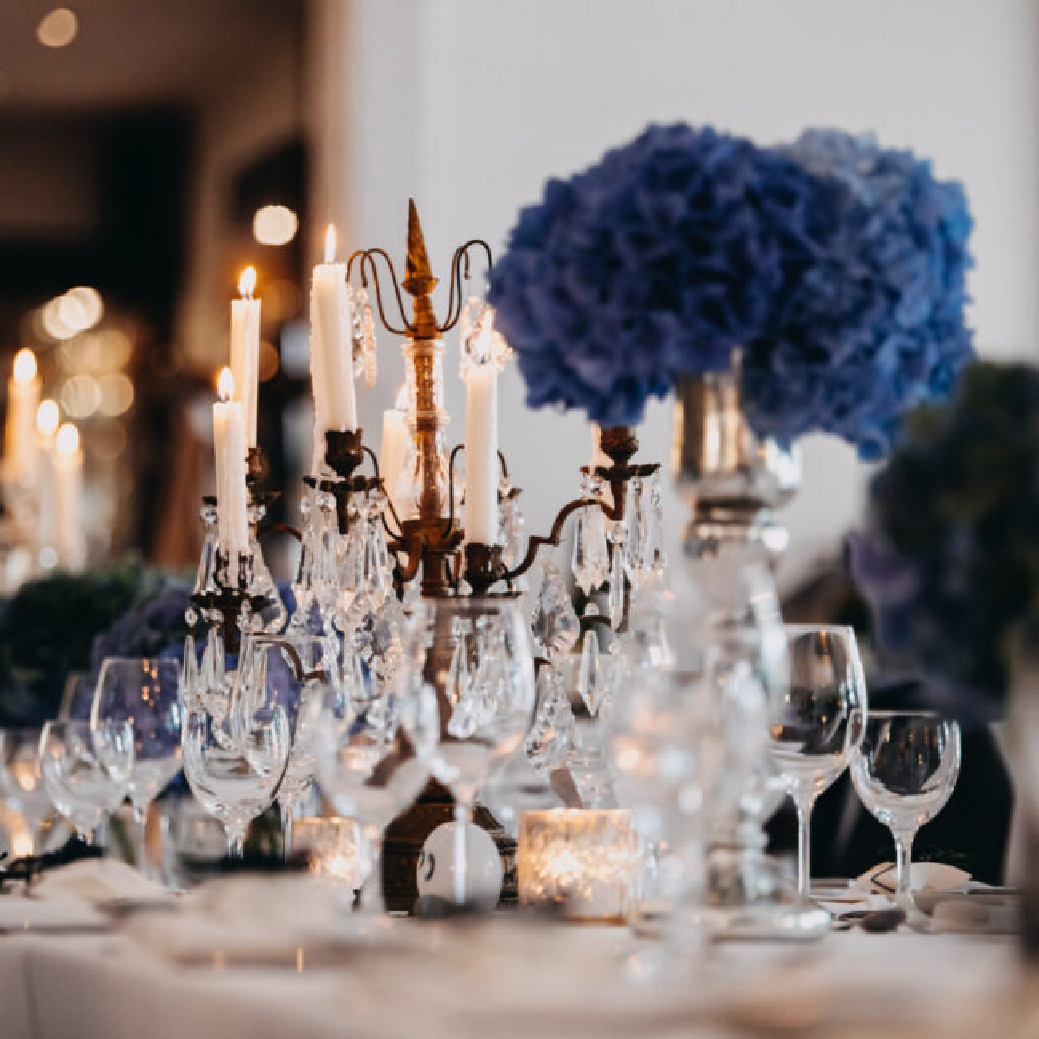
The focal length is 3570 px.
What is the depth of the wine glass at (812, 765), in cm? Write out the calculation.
Opposite edges: (839, 626), (800, 894)
Real size ≈ 18.3 cm
Size in pixels = √((839 - 800)² + (894 - 626)²) = 271 px
Distance from the camera = focal length × real size / size in pixels = 3570 × 18.3 / 271 = 241.1 cm
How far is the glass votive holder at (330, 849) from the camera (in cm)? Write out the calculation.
Opposite edges: (349, 819), (349, 891)
Real size ≈ 5.0 cm
Size in pixels = 891 - 819 = 72 px
Distance from the camera = focal length × real size / size in pixels = 3570 × 5.0 / 72 = 247.9 cm
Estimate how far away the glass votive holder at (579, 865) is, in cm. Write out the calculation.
Opposite edges: (516, 865), (641, 865)
Real size ≈ 8.4 cm
Size in pixels = 641 - 516 = 125 px
Distance from the camera = focal length × real size / size in pixels = 3570 × 8.4 / 125 = 239.9 cm
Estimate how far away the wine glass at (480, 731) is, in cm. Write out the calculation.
Opposite edges: (466, 597), (466, 900)
Real size ≈ 19.3 cm
Size in pixels = 900 - 597 = 303 px
Distance from the camera = focal length × real size / size in pixels = 3570 × 19.3 / 303 = 227.4 cm
